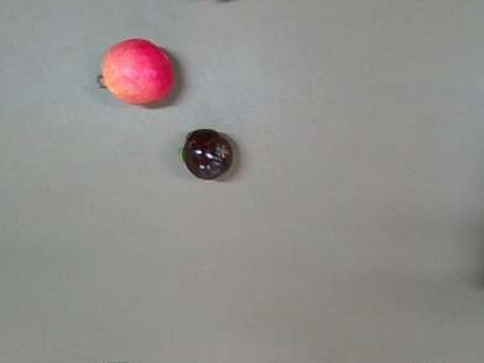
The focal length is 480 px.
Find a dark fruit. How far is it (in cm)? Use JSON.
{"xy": [207, 154], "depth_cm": 56.1}
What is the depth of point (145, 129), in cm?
61.2
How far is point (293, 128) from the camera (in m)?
0.602
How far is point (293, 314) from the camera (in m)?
0.634
